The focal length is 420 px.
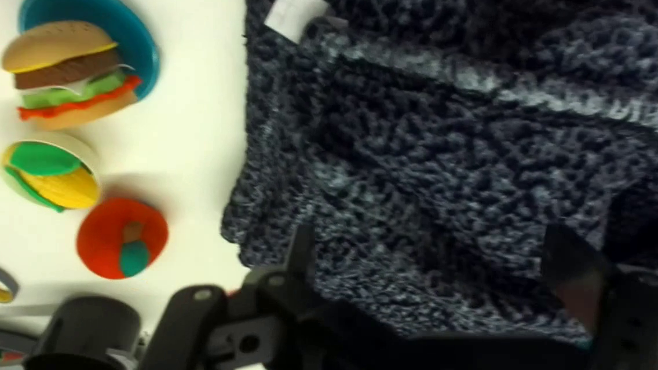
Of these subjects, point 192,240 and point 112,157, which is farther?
point 192,240

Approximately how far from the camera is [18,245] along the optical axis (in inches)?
19.17

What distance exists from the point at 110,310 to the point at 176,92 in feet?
1.160

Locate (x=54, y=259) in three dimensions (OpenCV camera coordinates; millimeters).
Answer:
(-317, 86, 504)

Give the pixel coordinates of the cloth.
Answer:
[493, 165]

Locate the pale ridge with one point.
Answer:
(470, 77)

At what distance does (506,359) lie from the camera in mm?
88

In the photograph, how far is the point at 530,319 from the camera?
0.333m

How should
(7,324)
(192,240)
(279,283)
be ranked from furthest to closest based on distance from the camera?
(7,324), (192,240), (279,283)

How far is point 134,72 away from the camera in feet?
1.065

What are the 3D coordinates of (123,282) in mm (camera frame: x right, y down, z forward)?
(-254, 121, 537)

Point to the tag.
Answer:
[291,14]

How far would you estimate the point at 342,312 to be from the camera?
95 mm

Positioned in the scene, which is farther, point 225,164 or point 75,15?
point 225,164

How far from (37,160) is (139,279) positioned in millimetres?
230

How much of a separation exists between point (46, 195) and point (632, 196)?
1.701 ft

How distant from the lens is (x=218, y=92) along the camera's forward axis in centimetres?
35.4

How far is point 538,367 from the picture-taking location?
0.085 m

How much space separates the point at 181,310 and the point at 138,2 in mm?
273

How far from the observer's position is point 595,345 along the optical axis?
83mm
